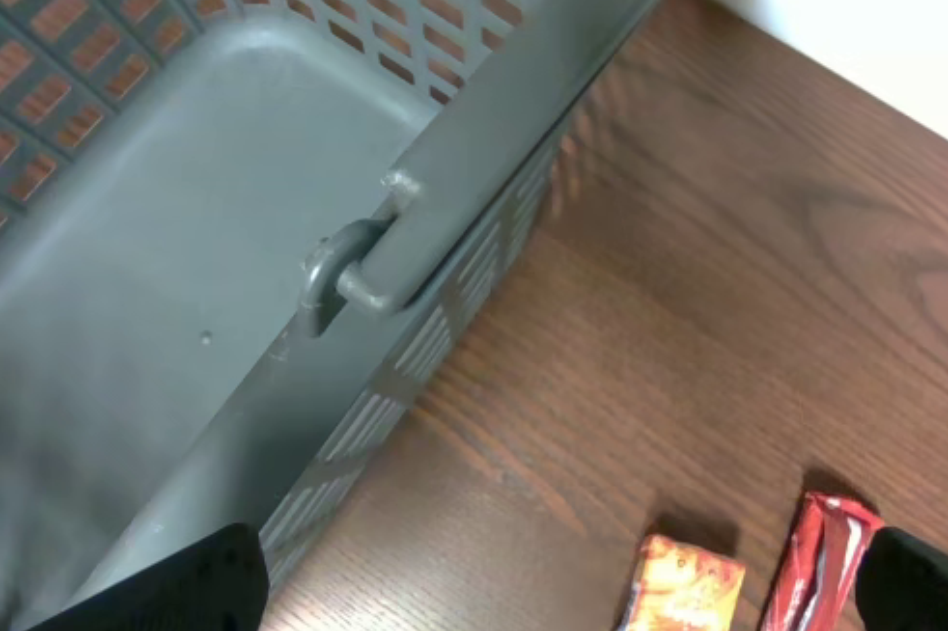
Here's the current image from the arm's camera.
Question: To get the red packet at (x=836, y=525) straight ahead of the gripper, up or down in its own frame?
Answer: Down.

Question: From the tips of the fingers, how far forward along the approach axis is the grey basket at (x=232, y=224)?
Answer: 256 mm.

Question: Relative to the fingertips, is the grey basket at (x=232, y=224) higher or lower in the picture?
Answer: Higher.

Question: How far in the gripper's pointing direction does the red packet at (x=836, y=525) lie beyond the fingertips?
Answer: 196 mm.

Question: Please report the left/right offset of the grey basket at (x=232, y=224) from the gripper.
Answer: 174 mm to the left.

